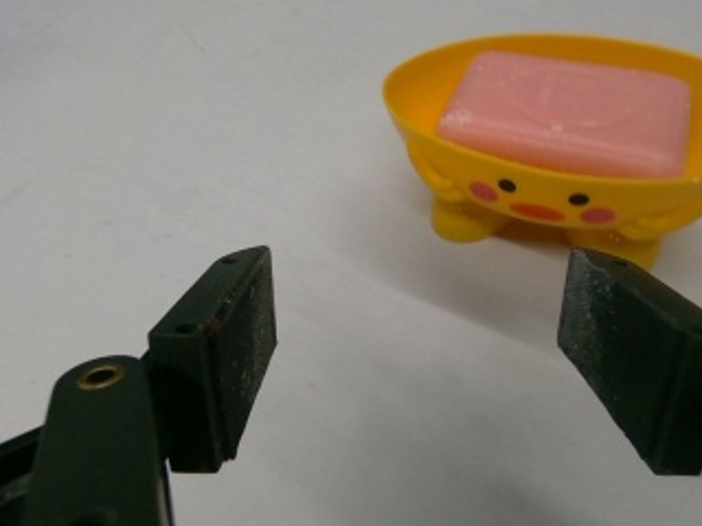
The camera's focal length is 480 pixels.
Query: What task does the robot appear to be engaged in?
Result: Possibly approaching a soap dish
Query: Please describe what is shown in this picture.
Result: Two dark gripper fingers are open above a plain white surface, with a yellow, duck-faced dish holding a pink bar of soap near the upper right.
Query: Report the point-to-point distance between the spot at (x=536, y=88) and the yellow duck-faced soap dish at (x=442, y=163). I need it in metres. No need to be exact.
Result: That's roughly 0.04 m.
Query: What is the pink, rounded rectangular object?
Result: It is a bar of soap.
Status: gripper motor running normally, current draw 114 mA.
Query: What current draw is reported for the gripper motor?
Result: The reported current draw is 114 mA.
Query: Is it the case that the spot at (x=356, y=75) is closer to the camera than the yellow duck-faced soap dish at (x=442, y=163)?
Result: No.
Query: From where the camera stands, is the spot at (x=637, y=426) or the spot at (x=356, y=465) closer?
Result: Pretty sure it's the spot at (x=637, y=426).
